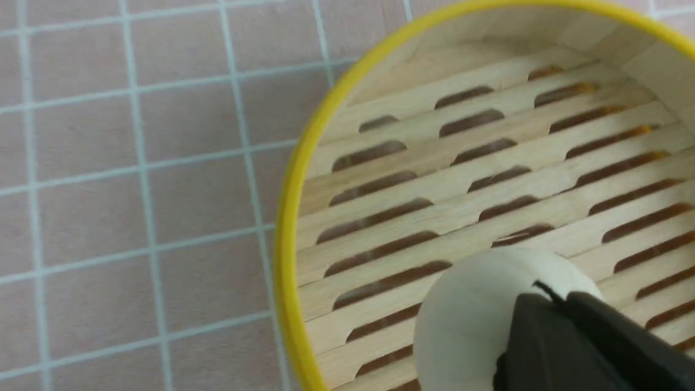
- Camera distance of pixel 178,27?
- about 0.276 meters
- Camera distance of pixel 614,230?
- about 0.251 meters
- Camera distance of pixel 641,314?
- about 0.239 meters
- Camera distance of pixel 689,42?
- about 0.238 meters
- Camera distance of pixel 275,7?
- about 0.287 meters
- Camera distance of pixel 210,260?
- about 0.249 meters
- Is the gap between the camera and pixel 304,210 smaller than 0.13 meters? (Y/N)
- N
